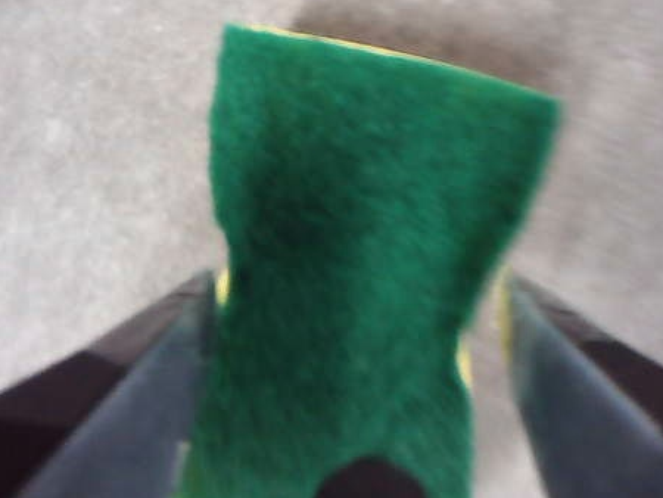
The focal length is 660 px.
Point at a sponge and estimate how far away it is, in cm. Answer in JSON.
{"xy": [374, 173], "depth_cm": 12.2}
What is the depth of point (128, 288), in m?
0.164
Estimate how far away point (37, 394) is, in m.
0.084
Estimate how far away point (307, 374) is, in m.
0.124
